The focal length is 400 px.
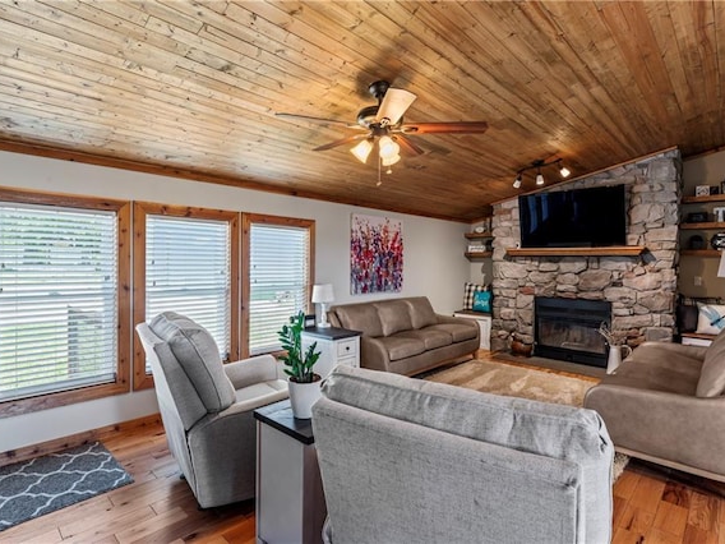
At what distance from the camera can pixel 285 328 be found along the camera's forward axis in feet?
5.95

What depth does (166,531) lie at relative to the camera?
7.15 ft

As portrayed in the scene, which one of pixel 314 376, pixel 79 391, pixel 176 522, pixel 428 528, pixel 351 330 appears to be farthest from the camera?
pixel 351 330

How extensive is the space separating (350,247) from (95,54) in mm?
3528

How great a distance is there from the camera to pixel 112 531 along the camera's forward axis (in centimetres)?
219

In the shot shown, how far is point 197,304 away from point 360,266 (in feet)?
7.45

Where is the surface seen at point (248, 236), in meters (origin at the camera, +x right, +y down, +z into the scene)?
(-1.22, -0.38, 4.29)

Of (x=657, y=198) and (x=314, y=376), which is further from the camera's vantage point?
(x=657, y=198)

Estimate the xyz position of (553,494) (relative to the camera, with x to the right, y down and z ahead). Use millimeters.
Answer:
(446, 520, 922)

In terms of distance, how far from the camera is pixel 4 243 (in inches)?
115

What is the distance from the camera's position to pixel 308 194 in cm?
484

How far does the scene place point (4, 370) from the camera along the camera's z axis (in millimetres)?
2957

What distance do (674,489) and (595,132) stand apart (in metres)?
3.33

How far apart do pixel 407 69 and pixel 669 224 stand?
172 inches

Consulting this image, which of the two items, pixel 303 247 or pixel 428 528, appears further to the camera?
pixel 303 247

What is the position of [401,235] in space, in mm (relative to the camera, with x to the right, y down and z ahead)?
(603, -563, 6130)

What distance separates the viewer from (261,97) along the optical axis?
288cm

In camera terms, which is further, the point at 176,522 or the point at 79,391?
the point at 79,391

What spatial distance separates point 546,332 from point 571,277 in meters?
0.92

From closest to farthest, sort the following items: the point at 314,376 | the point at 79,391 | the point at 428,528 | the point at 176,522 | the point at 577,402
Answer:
the point at 428,528
the point at 314,376
the point at 176,522
the point at 79,391
the point at 577,402

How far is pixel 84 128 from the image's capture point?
9.54 ft

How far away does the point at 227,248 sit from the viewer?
13.6ft

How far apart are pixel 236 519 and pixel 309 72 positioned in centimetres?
278
